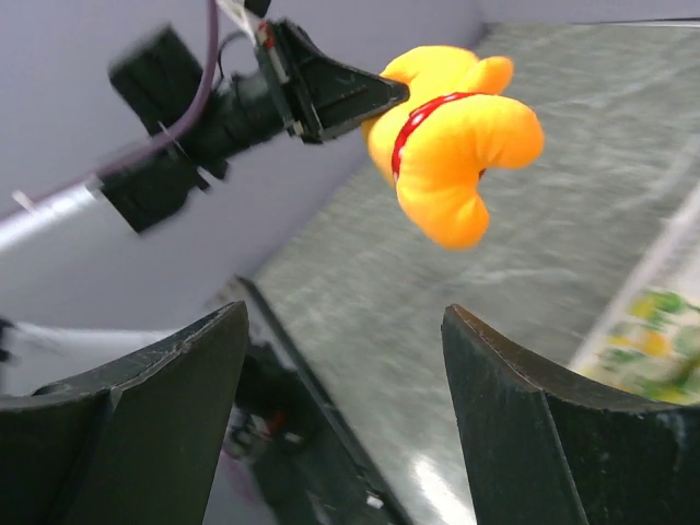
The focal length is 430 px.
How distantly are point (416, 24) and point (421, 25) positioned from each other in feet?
0.041

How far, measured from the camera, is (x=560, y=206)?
54.0 cm

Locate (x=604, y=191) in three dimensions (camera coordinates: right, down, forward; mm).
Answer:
(298, -82, 517)

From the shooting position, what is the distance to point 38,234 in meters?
0.358

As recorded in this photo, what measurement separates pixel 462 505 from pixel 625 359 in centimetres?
21.2

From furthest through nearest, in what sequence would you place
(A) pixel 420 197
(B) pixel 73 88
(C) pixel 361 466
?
(B) pixel 73 88, (C) pixel 361 466, (A) pixel 420 197

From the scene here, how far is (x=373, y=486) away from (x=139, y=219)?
14.54 inches

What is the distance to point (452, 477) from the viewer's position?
0.436 meters

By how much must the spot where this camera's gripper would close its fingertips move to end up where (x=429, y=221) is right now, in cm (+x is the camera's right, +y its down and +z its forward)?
(5.0, -4.3, 12.1)

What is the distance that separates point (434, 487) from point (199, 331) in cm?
41.0

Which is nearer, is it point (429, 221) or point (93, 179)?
point (429, 221)

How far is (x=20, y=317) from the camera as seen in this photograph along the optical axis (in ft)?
2.221

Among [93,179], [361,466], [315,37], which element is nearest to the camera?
[93,179]

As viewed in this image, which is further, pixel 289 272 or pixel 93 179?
pixel 289 272

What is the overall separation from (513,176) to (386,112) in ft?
1.049

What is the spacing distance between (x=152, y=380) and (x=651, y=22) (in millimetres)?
811

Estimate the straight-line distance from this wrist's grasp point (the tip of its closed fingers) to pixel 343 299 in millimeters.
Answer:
512

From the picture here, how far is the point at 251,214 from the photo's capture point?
2.628 feet

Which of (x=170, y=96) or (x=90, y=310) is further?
(x=90, y=310)

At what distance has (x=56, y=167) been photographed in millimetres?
610

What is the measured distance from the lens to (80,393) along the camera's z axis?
0.071 meters

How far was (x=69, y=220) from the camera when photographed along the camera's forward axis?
1.187 feet

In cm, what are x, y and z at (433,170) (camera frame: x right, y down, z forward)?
(4.5, -5.4, 25.8)

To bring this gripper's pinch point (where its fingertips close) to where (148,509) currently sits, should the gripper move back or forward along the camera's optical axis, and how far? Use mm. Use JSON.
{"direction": "back", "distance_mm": 67}

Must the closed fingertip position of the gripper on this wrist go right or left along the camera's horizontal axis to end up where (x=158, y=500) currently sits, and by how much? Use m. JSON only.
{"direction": "left", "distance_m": 0.034}

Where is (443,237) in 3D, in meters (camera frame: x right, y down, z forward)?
(0.054, -0.014, 0.272)

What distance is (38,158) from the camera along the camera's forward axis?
1.952 ft
